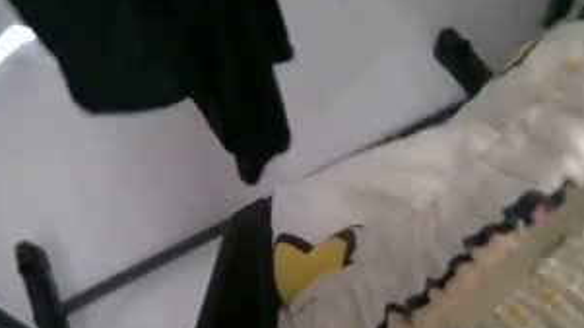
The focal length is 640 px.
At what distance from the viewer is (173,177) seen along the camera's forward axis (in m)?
0.979

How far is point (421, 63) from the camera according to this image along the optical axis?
104.2 centimetres

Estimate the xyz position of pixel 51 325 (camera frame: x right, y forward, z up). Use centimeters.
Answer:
(-33.6, 83.5, -22.3)

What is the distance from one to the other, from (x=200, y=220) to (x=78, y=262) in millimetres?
195

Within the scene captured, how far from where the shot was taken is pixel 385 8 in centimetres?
111.0

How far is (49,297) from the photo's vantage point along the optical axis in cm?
86.2

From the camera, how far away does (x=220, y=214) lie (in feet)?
3.065

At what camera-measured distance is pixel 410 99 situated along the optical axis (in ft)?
3.303

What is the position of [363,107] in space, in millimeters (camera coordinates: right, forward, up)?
(105, 1010, 84)

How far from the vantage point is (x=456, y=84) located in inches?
39.82

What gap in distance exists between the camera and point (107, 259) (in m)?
0.913

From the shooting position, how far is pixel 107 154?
1017 millimetres

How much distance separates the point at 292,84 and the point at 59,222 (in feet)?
1.414

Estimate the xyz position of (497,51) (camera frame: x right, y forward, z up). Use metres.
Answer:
(0.308, 1.033, 0.168)
